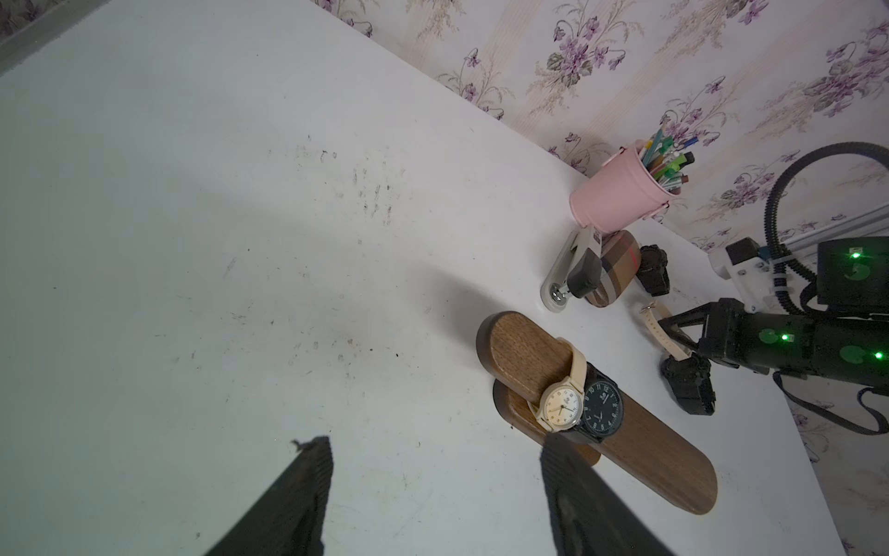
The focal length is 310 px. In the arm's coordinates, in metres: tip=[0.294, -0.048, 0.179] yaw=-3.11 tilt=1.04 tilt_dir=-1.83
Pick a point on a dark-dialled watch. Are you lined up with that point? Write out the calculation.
Dark-dialled watch: at (599, 409)
Where the gripper would land if it went straight down: (338, 455)
Error right in the picture ≈ 0.177 m
Error up in the picture ≈ 0.029 m
Picture right, in the arm's axes = (cos(yaw), sin(yaw)) = (cos(-3.11), sin(-3.11)) = (-1.000, -0.032)
Picture up, in the arm's axes = (-sin(yaw), cos(yaw)) = (0.032, -1.000)
Move = error right × picture right + error up × picture up = 0.177 × (-1.000, -0.032) + 0.029 × (0.032, -1.000) = (-0.176, -0.035) m
Target = tip + move = (0.294, -0.048) + (-0.176, -0.035) = (0.118, -0.083) m
Distance to move = √((-0.176)² + (-0.035)²) = 0.179 m
Lined up (within 0.02 m)? 0.179 ≥ 0.02, so no
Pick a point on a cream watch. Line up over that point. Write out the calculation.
Cream watch: at (557, 407)
Where the gripper would land if it went straight down: (338, 455)
Error right in the picture ≈ 0.139 m
Error up in the picture ≈ 0.029 m
Picture right, in the arm's axes = (cos(yaw), sin(yaw)) = (cos(-3.11), sin(-3.11)) = (-1.000, -0.032)
Picture up, in the arm's axes = (-sin(yaw), cos(yaw)) = (0.032, -1.000)
Move = error right × picture right + error up × picture up = 0.139 × (-1.000, -0.032) + 0.029 × (0.032, -1.000) = (-0.138, -0.033) m
Target = tip + move = (0.294, -0.048) + (-0.138, -0.033) = (0.156, -0.081) m
Distance to move = √((-0.138)² + (-0.033)²) = 0.142 m
Lined up before moving (within 0.02 m)? 0.142 ≥ 0.02, so no
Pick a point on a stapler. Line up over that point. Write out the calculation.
Stapler: at (572, 274)
Where the gripper would land if it went straight down: (338, 455)
Error right in the picture ≈ 0.234 m
Error up in the picture ≈ 0.175 m
Picture right, in the arm's axes = (cos(yaw), sin(yaw)) = (cos(-3.11), sin(-3.11)) = (-1.000, -0.032)
Picture up, in the arm's axes = (-sin(yaw), cos(yaw)) = (0.032, -1.000)
Move = error right × picture right + error up × picture up = 0.234 × (-1.000, -0.032) + 0.175 × (0.032, -1.000) = (-0.228, -0.182) m
Target = tip + move = (0.294, -0.048) + (-0.228, -0.182) = (0.066, -0.230) m
Distance to move = √((-0.228)² + (-0.182)²) = 0.292 m
Lined up before moving (within 0.02 m)? 0.292 ≥ 0.02, so no
